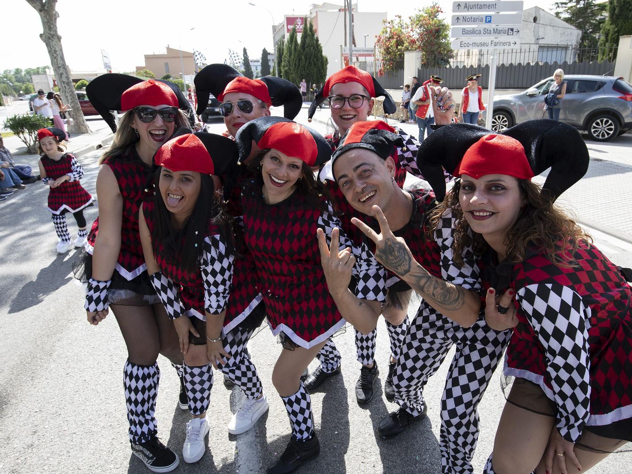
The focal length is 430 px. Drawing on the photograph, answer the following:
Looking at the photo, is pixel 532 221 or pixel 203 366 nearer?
pixel 532 221

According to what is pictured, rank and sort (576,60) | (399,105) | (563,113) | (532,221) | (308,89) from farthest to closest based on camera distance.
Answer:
(308,89) > (399,105) > (576,60) > (563,113) > (532,221)

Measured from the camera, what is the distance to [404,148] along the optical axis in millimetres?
2666

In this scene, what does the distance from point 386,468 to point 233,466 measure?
83 cm

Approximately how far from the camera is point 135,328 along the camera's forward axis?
2351mm

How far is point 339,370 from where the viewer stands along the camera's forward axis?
3125 mm

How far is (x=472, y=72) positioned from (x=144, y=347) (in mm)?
17440

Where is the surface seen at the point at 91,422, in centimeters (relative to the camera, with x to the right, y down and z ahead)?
(-137, 113, 279)

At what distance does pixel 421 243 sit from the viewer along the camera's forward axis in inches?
83.5

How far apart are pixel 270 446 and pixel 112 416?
1.06 meters

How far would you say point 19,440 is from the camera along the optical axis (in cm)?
268

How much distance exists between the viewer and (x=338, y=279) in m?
1.84

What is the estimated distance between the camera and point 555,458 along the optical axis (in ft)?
5.24

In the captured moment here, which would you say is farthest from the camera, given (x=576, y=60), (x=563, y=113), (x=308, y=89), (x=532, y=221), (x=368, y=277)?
(x=308, y=89)

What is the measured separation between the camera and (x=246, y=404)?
2.72 meters

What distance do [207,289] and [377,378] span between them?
58.7 inches

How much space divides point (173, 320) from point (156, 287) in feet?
0.77

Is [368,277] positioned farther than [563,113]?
No

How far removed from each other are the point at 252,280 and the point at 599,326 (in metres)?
1.60

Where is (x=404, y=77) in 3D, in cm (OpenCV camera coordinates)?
(403, -725, 1907)

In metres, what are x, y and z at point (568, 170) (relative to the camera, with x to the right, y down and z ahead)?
(0.96, -0.25, 1.57)

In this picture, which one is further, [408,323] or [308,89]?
[308,89]

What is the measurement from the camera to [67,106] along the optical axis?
1631 centimetres
